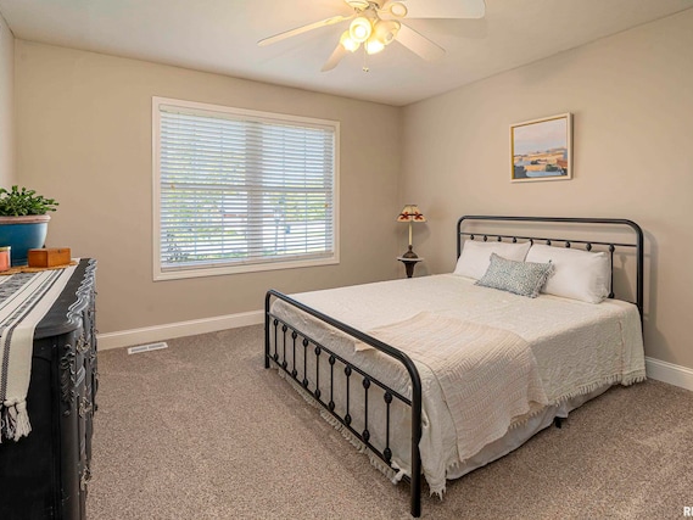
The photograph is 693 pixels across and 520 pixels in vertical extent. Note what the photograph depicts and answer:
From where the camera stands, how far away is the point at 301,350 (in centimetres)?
269

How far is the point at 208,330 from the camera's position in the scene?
391 centimetres

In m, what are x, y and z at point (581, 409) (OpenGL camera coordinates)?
(1.45, -0.92, -2.49)

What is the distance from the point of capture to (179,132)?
3660mm

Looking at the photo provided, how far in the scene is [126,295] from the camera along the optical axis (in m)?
3.49

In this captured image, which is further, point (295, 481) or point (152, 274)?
point (152, 274)

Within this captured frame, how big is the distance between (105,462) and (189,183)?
2.55m

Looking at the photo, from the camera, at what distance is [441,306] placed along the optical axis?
276cm

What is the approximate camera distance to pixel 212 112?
12.4ft

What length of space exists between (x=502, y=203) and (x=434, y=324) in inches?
83.4

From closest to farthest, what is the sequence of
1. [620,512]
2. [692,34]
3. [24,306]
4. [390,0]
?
[24,306], [620,512], [390,0], [692,34]

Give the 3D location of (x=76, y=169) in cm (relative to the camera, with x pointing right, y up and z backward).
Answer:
(-225, 75, -322)

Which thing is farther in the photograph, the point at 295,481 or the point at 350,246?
the point at 350,246

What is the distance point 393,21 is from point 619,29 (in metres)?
1.88

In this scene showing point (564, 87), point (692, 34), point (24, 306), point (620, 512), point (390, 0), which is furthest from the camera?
point (564, 87)

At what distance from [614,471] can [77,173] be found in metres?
4.12

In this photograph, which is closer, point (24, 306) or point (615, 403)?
point (24, 306)

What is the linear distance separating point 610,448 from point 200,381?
2519mm

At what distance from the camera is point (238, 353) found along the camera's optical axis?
3.34m

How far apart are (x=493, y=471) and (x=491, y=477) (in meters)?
0.05

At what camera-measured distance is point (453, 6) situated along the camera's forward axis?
2011 mm

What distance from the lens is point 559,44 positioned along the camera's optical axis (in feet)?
10.4

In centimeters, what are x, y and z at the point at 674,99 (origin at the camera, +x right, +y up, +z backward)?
(223, 109, -277)
